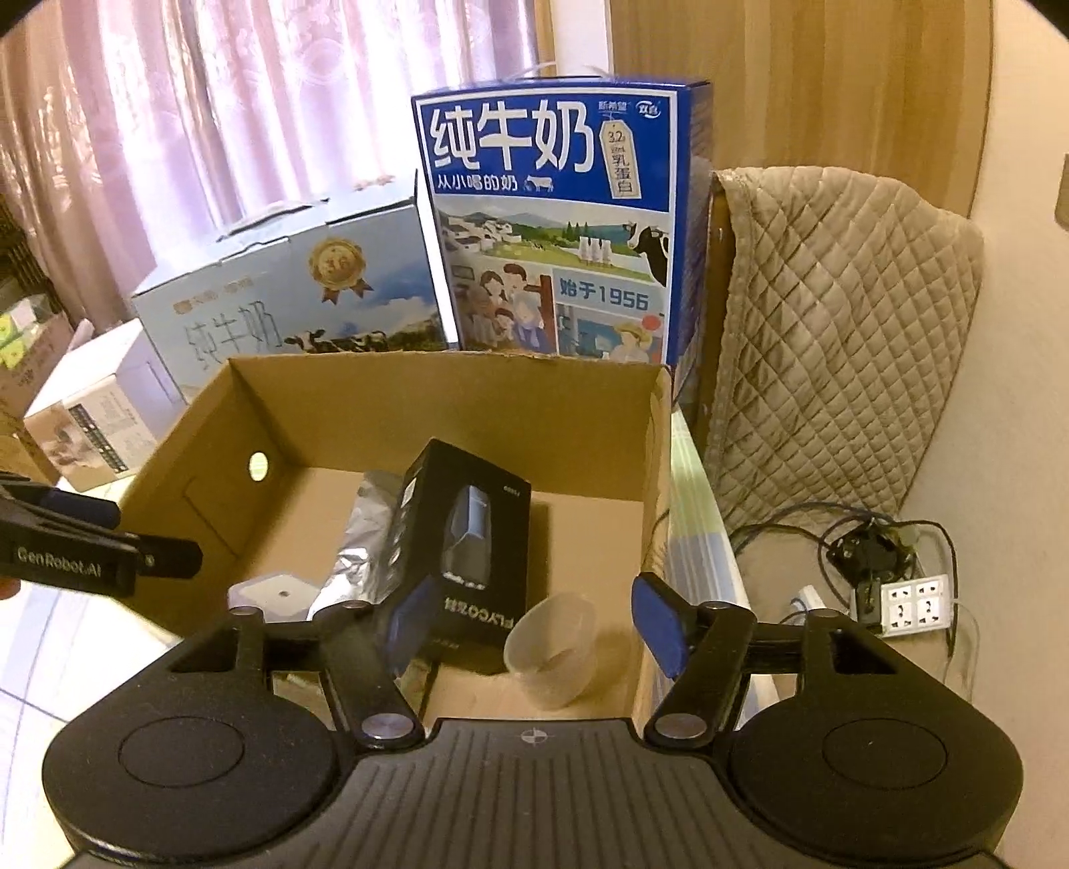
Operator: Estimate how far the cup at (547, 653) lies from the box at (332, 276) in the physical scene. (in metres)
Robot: 0.323
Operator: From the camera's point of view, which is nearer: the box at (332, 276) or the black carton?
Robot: black carton
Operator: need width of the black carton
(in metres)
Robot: 0.089
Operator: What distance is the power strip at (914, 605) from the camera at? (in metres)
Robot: 0.510
